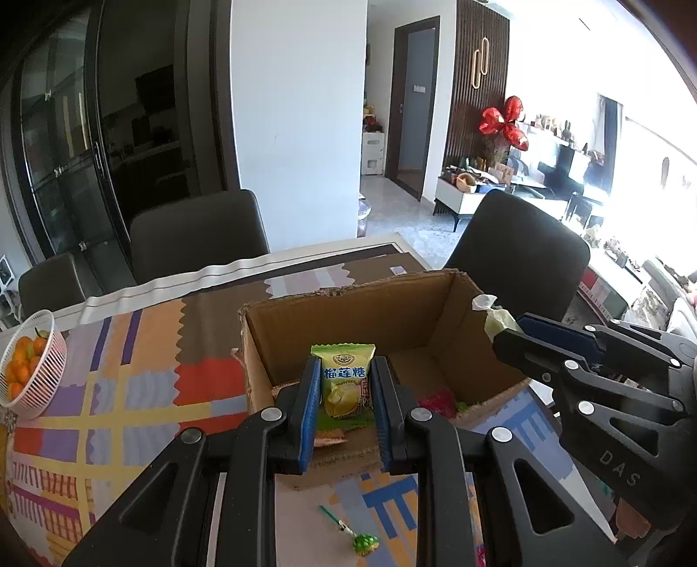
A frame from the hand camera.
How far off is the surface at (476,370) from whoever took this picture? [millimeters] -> 275 mm or so.
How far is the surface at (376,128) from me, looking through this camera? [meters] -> Around 3.022 m.
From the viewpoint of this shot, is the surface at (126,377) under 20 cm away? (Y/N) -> N.
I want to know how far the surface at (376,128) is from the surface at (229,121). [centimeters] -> About 273.9 cm apart.
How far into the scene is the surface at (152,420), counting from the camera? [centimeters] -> Roughly 27.2 cm.
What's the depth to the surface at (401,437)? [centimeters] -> Around 7.2 cm.
